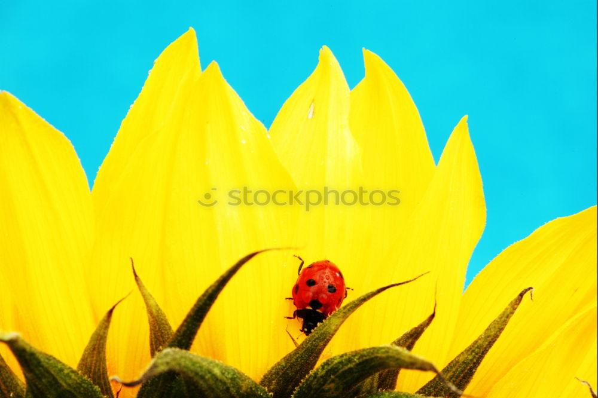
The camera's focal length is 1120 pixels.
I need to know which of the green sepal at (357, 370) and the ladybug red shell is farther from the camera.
The ladybug red shell lies farther out.

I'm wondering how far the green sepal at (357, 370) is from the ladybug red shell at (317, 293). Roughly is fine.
roughly 0.02 m

